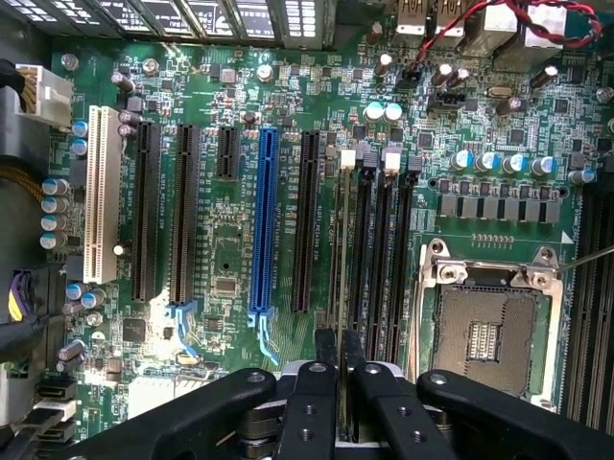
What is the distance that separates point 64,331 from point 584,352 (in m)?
0.271

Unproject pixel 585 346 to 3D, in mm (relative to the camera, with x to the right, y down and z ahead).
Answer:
(144, 58, 192)

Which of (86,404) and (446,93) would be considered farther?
(86,404)

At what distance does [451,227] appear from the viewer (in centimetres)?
19.1

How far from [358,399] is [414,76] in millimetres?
141

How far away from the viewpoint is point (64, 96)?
183mm

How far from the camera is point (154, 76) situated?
18.9 centimetres

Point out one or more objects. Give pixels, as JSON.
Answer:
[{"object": "ram", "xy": [342, 287]}]

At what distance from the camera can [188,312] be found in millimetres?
189

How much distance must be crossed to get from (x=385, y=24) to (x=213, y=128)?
9.9cm

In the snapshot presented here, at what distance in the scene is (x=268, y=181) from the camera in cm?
18.3

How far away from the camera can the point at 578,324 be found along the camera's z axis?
0.617 feet

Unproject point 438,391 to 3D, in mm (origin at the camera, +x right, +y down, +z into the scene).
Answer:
(34, 41, 97)

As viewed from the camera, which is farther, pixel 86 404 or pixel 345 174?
pixel 86 404

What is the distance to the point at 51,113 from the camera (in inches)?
6.90

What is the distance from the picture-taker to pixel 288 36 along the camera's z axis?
0.176 m

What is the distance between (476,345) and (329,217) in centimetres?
10.0
